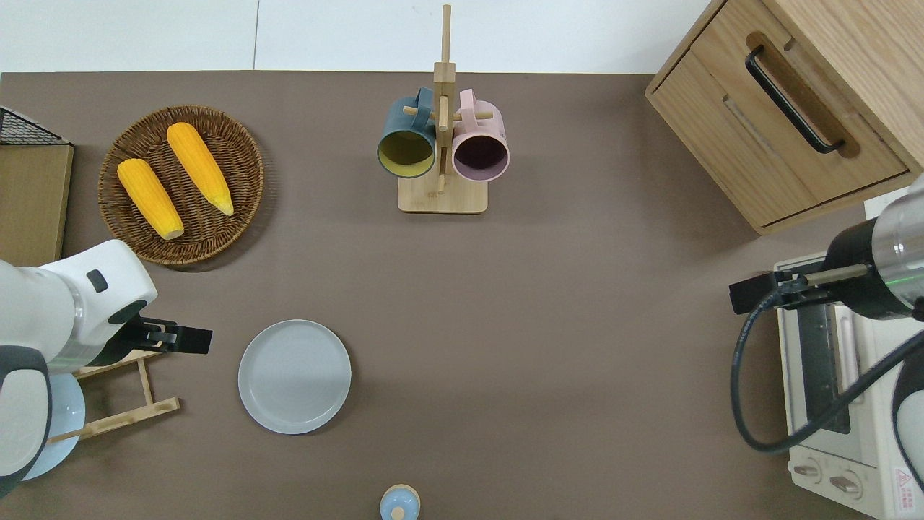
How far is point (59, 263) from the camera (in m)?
0.425
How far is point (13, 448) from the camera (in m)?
0.333
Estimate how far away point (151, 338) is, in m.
0.517
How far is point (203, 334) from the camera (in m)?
0.562
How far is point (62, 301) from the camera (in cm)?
39.5
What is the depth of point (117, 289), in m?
0.428
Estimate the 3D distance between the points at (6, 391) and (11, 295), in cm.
6.7
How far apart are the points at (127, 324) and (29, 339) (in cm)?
11.7
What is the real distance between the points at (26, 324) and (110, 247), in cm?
9.9
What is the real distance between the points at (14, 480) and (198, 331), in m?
0.223
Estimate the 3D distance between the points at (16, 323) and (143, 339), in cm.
16.1
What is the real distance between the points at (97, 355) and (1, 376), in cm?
13.8
